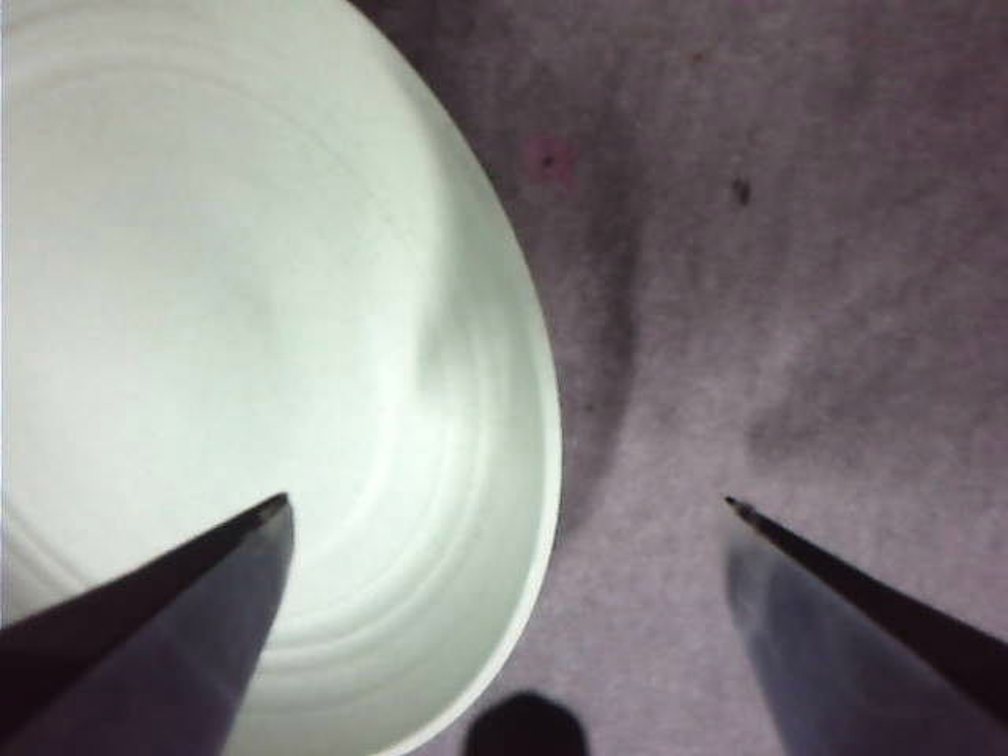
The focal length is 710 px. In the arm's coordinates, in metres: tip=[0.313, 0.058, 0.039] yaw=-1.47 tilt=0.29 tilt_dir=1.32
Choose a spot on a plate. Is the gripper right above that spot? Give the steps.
Plate: at (268, 287)
Going straight down, the gripper lands at: (525, 497)
Gap right in the picture ≈ -0.068 m
Gap up in the picture ≈ 0.035 m
Picture right, in the arm's axes = (cos(yaw), sin(yaw)) = (cos(-1.47), sin(-1.47)) = (0.101, -0.995)
Picture up, in the arm's axes = (-sin(yaw), cos(yaw)) = (0.995, 0.101)
Move = gap right × picture right + gap up × picture up = -0.068 × (0.101, -0.995) + 0.035 × (0.995, 0.101) = (0.028, 0.071) m
Target = tip + move = (0.313, 0.058) + (0.028, 0.071) = (0.341, 0.129) m
Distance to move = √(0.028² + 0.071²) = 0.076 m
Lined up (within 0.02 m)? 0.076 ≥ 0.02, so no
